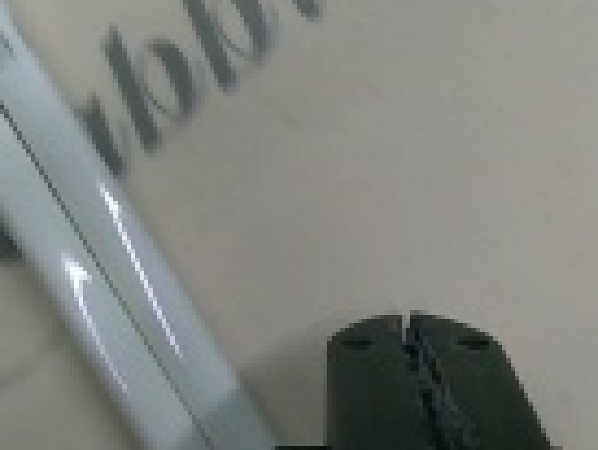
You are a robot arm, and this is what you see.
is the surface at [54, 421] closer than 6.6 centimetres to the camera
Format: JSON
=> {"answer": false}
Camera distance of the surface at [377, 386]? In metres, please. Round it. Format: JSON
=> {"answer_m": 0.09}
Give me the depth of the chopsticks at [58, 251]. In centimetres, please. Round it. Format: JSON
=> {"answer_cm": 12}
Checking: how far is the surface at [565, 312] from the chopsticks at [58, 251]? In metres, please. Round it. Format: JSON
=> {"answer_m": 0.06}
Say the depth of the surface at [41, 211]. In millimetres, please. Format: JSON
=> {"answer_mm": 122}
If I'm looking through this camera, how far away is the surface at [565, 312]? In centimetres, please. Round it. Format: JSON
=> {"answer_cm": 12}
